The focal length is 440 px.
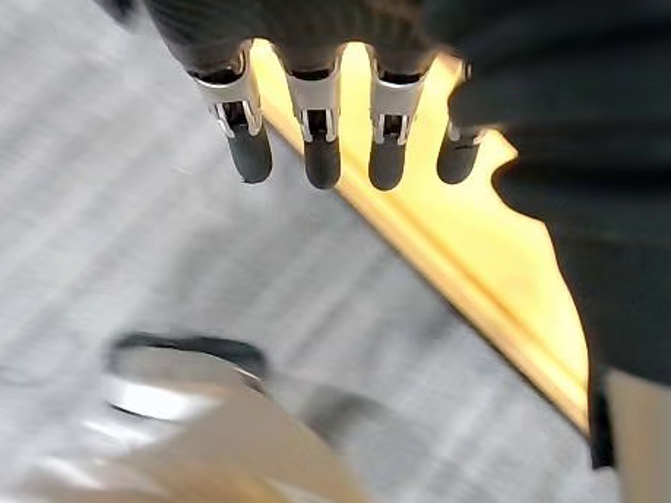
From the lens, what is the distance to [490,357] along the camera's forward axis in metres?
0.569

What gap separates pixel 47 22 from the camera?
1.726ft

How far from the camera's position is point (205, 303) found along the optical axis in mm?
514

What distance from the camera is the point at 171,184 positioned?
0.523 metres

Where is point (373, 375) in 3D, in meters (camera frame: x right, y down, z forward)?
(0.048, 0.153, 0.540)

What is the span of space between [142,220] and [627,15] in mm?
532

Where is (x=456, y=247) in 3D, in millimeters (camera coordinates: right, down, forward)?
(102, -3, 365)

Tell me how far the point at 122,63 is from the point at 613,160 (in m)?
0.594

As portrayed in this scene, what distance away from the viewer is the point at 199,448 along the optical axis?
0.152 m

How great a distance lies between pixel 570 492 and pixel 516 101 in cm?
67.4

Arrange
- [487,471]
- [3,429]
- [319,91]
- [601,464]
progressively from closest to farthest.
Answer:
[601,464]
[319,91]
[3,429]
[487,471]

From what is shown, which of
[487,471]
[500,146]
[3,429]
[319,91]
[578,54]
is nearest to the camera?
[578,54]

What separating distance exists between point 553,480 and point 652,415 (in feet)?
2.037

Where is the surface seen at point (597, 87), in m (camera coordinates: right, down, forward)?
(0.029, -0.018, 0.049)

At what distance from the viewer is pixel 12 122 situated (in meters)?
0.506

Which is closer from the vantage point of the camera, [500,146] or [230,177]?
[500,146]

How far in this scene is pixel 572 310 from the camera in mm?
375

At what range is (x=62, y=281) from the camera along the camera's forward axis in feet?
1.618

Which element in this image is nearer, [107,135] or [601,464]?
[601,464]

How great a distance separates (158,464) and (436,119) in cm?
32.0

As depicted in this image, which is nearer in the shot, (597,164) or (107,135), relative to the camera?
(597,164)

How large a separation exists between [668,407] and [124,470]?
0.195 m

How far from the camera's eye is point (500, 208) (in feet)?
1.230
